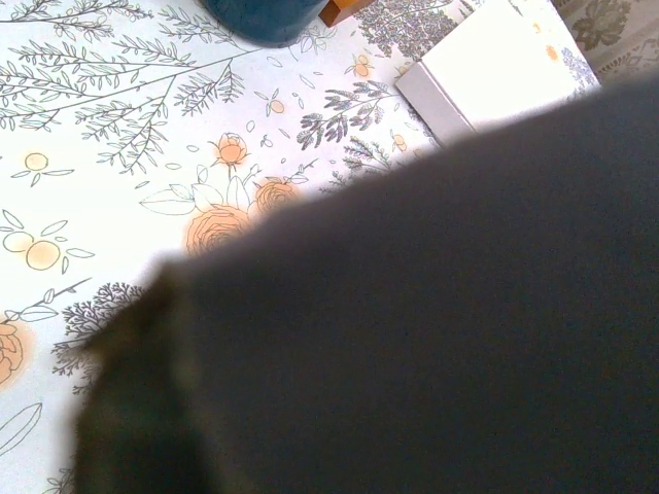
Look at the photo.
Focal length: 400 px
Determine whether pixel (412, 103) or pixel (21, 456) is closer to the camera.
[a] pixel (412, 103)
[b] pixel (21, 456)
-> [b] pixel (21, 456)
Distance of pixel (560, 31) from the lens?
[a] 54.2 centimeters
[b] 102.3 centimeters
[c] 28.7 centimeters
-> [a] 54.2 centimeters
Next: pixel (224, 83) or pixel (69, 280), which is closer to the camera?
[a] pixel (224, 83)
[b] pixel (69, 280)
-> [b] pixel (69, 280)
Need depth of pixel (218, 34) from the camera.
[a] 39.4 centimeters
[b] 24.3 centimeters
-> [b] 24.3 centimeters
Tell me how far into the scene pixel (361, 71) sits, measured from the camera.
[a] 61.3 centimeters
[b] 30.3 centimeters
-> [b] 30.3 centimeters
Please give distance of pixel (361, 71) from pixel (69, 280).
[a] 24.1 centimeters
[b] 12.5 centimeters
-> [a] 24.1 centimeters
how far pixel (412, 103) from pixel (21, 456)
[a] 50.0 centimeters
[b] 31.3 centimeters
[c] 19.5 centimeters
[d] 12.2 centimeters
-> [b] 31.3 centimeters
